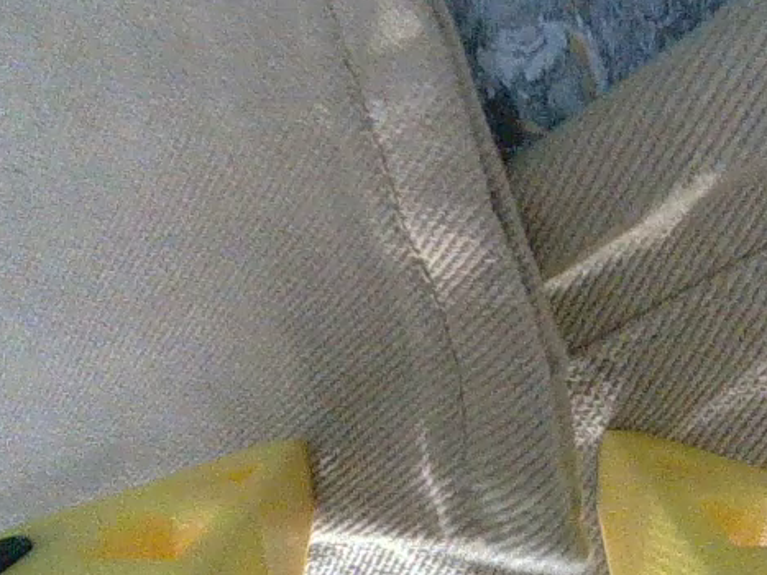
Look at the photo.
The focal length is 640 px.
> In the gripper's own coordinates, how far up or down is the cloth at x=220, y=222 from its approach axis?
29 mm up.
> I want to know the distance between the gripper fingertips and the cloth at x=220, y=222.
52 mm.
